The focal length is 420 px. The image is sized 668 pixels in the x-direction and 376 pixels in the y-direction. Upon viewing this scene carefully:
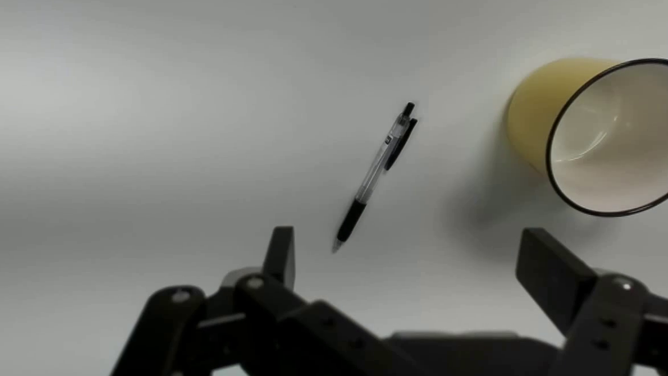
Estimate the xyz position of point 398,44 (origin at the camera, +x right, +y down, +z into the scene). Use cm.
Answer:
(4.9, -10.8, 31.7)

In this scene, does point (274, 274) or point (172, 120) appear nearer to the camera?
point (274, 274)

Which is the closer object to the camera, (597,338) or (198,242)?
(597,338)

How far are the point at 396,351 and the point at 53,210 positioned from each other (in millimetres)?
387

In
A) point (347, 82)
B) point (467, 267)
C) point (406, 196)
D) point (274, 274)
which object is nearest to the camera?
point (274, 274)

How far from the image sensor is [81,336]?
0.422 metres

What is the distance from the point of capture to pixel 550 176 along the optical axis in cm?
26.5

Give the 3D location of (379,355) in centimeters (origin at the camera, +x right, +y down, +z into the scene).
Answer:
(0.9, 3.2, 8.0)

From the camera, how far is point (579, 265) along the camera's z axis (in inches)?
5.03

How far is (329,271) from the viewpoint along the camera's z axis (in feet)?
1.288

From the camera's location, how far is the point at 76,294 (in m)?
0.402

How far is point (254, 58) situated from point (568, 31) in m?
0.235

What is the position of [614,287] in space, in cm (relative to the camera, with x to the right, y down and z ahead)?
(7.5, 2.7, 11.3)

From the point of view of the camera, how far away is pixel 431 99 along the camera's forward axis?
13.08 inches

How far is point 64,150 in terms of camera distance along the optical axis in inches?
13.65

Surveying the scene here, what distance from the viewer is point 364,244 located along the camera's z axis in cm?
38.1

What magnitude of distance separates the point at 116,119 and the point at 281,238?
0.850ft

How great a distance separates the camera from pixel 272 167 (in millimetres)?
353

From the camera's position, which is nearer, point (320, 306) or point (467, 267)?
point (320, 306)

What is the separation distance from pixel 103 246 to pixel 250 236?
0.449ft

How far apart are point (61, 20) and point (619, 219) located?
48.1cm

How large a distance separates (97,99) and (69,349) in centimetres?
27.1

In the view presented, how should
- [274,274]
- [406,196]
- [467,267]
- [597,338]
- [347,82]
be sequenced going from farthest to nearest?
[467,267] > [406,196] > [347,82] > [274,274] > [597,338]
